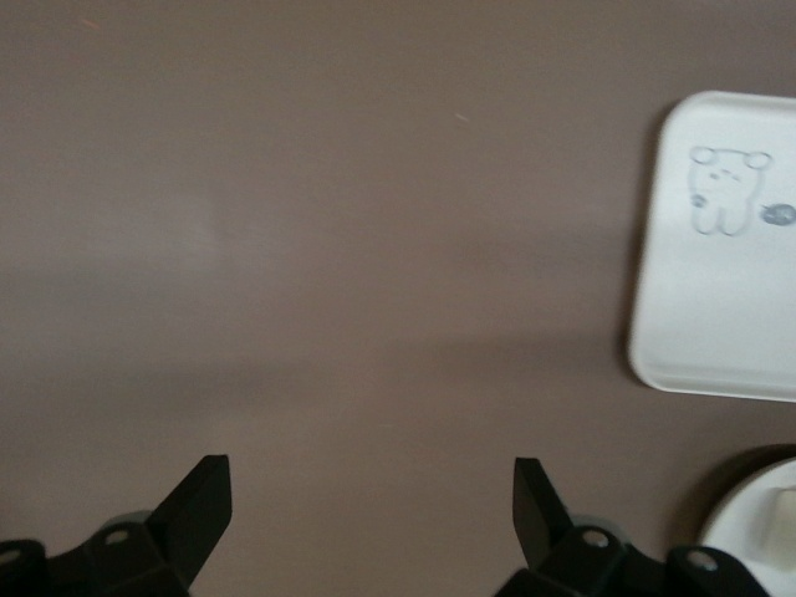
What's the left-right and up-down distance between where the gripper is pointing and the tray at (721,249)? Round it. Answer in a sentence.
Jog 25 cm right and 9 cm up.
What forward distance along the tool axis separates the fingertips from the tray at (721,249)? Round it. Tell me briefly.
20 cm more.
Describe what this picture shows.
A robot's black gripper fingers reach over a plain brownish surface, with a white tray bearing a cartoon animal drawing on the right and part of a round white object with something pale on it below the tray.
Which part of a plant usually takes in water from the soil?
The roots usually take in water from the soil.
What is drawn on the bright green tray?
The tray is white rather than green, and it has a simple line drawing of a cartoon animal on it.
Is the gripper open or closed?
The gripper is open, with its two fingers spread well apart.
